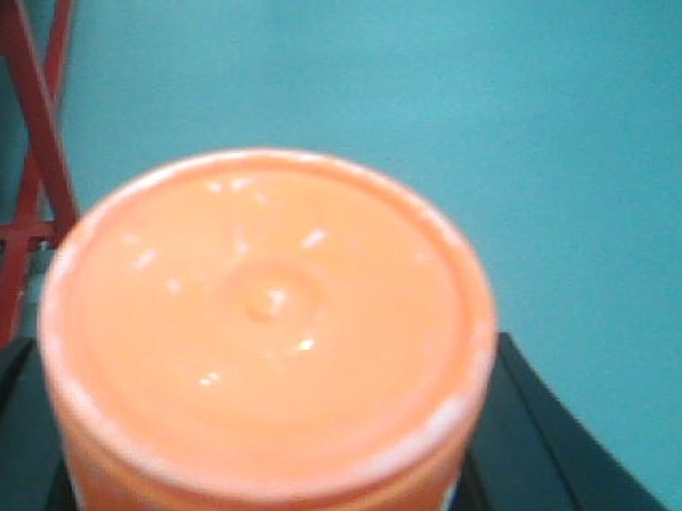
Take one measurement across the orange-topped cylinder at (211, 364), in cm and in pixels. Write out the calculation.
Actual span ≈ 4.9 cm
Edges: (43, 364), (492, 364)
Span in the image = 492 - 43 = 449 px
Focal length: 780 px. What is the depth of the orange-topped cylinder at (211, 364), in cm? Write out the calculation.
Depth = focal length · actual span / span in the image = 780 · 4.9 / 449 = 8.5 cm
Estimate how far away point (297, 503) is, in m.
0.075
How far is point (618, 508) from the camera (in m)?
0.079
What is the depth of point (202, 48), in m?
2.040
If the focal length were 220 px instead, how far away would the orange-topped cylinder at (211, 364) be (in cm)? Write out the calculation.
Depth = focal length · actual span / span in the image = 220 · 4.9 / 449 = 2.4 cm
